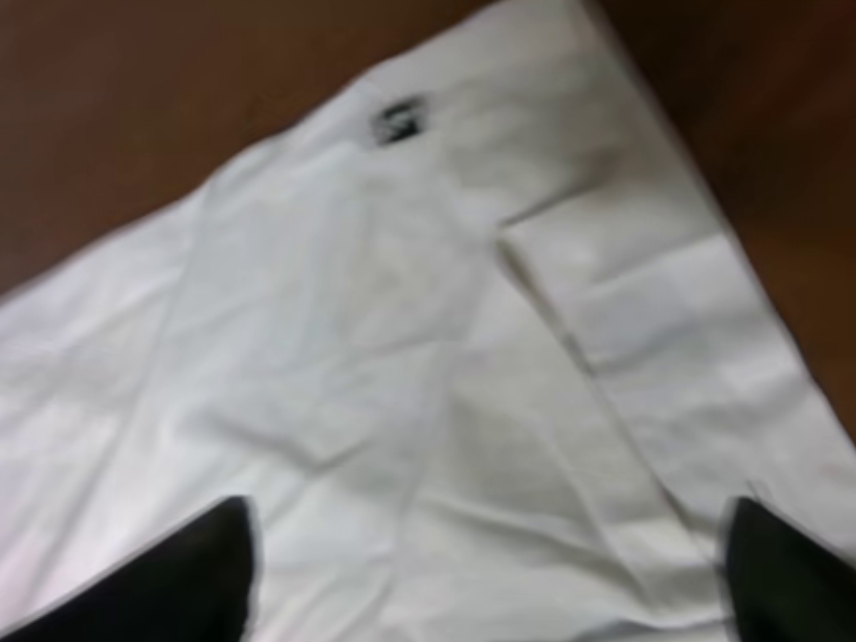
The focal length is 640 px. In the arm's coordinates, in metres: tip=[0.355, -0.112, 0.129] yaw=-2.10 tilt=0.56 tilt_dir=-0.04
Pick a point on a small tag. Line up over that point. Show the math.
Small tag: pixel (399, 122)
Spot straight below the gripper: (599, 436)
Gap right in the picture ≈ -0.079 m
Gap up in the picture ≈ 0.121 m
Picture right, in the arm's axes = (cos(yaw), sin(yaw)) = (cos(-2.10), sin(-2.10)) = (-0.505, -0.863)
Picture up, in the arm's axes = (-sin(yaw), cos(yaw)) = (0.863, -0.505)
Move = gap right × picture right + gap up × picture up = -0.079 × (-0.505, -0.863) + 0.121 × (0.863, -0.505) = (0.144, 0.007) m
Goal = tip + move = (0.355, -0.112) + (0.144, 0.007) = (0.499, -0.105) m
Length of the move = √(0.144² + 0.007²) = 0.144 m
Lined up before the move (within 0.02 m)? 0.144 ≥ 0.02, so no
